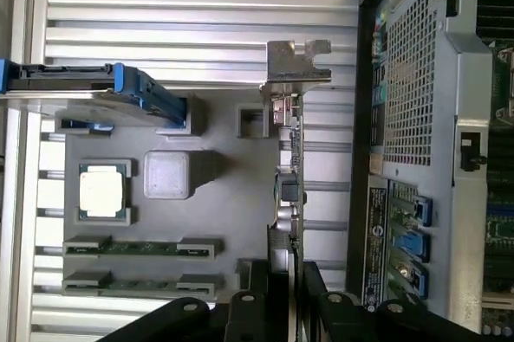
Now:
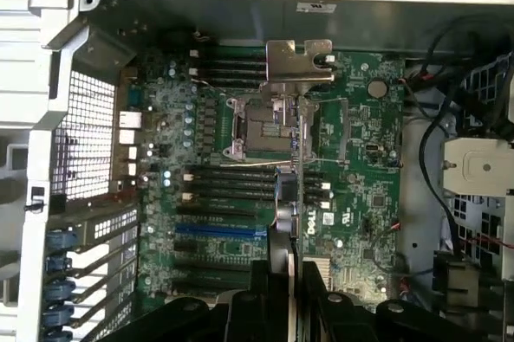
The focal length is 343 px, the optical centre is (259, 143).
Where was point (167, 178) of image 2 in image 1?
hidden
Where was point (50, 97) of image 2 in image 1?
[448, 14]
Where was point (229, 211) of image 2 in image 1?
[501, 185]
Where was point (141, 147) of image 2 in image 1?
hidden
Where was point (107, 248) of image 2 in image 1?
hidden
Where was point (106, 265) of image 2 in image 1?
hidden
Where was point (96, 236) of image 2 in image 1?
hidden
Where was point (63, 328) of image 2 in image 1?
hidden
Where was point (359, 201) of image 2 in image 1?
out of view
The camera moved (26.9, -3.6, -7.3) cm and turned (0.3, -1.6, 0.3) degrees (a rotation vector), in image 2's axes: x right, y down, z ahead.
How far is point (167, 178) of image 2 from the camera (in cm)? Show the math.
Match in image 1: hidden, so can't triangulate
Depth by eye ≈ 38.6 cm
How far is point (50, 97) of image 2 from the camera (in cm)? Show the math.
Match in image 1: (448, 14)
Lens distortion: small
Without the rotation = (448, 14) rotated by (-0.3, 1.6, -0.3) degrees = (460, 13)
Parallax in x = 460 - 50 = 410 px
Pixels from centre = 460 - 259 = 201 px
Depth = (focal length × move right - pixels from centre × move ahead) / parallax = (343 × 26.9 - 201 × (-7.3)) / 410 = (9226.7 - (-1467.3)) / 410 = 10694 / 410 = 26.1 cm
